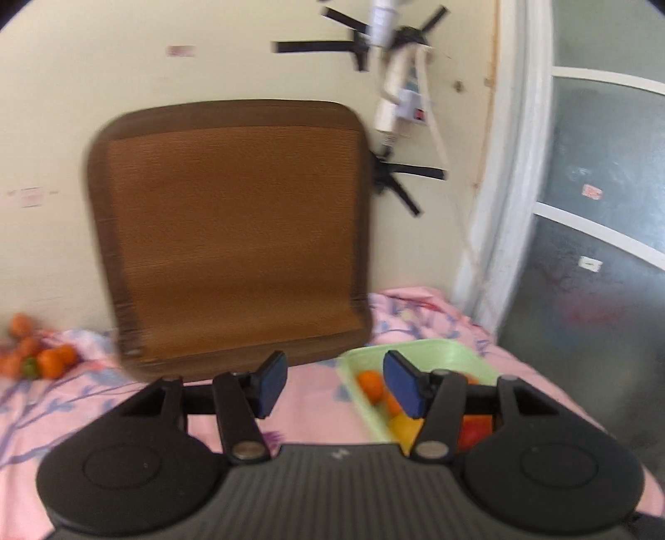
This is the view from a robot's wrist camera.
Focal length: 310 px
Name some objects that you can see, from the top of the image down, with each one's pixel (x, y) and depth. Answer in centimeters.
1. brown chair: [231, 234]; 36.3 cm
2. light green bin: [428, 355]; 36.6 cm
3. orange fruit: [371, 382]; 30.2 cm
4. yellow fruit: [405, 429]; 22.7 cm

